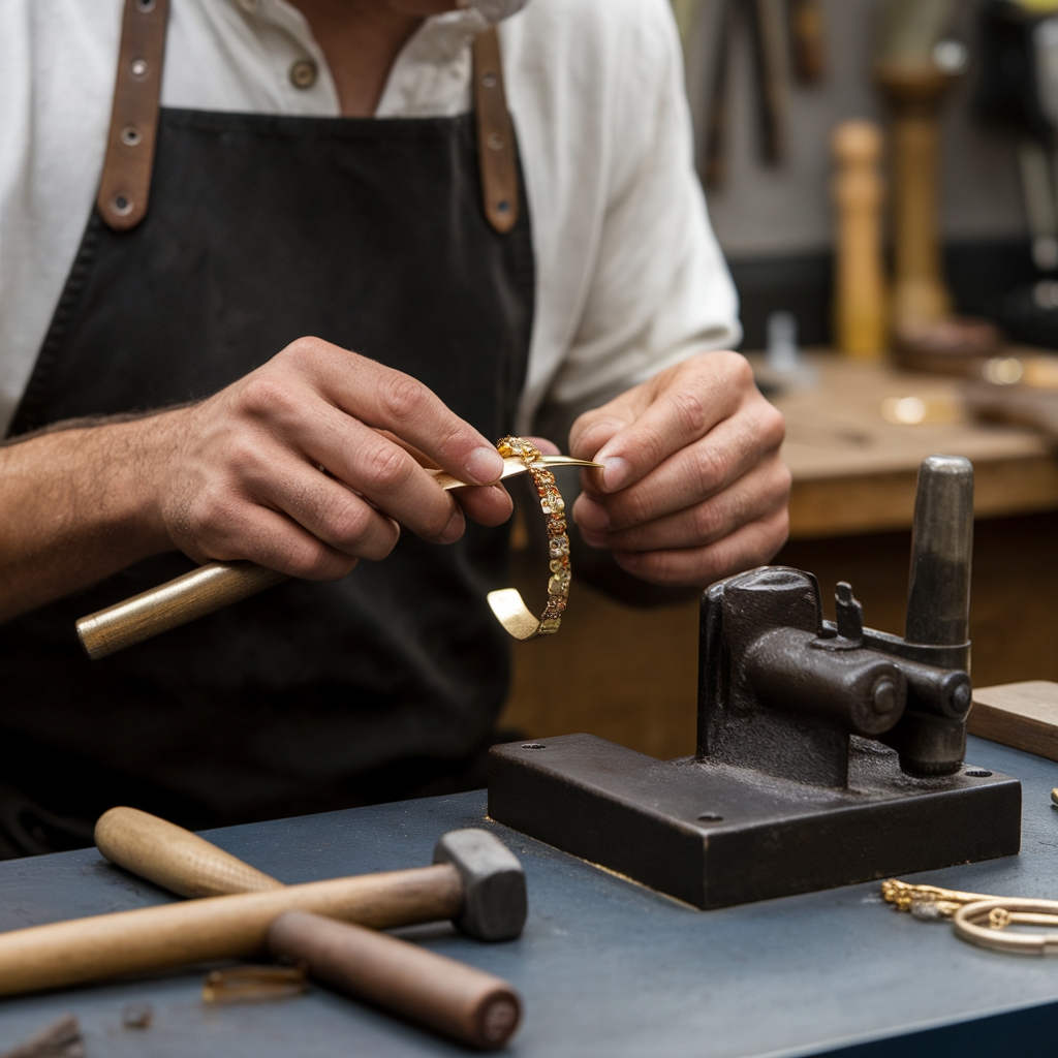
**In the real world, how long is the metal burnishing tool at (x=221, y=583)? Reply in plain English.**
I'd guess 21.0 centimetres.

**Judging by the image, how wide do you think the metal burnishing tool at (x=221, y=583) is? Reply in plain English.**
I'd estimate 1.8 centimetres.

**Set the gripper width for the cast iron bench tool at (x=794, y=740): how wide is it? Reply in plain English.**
Looks like 16.6 centimetres.

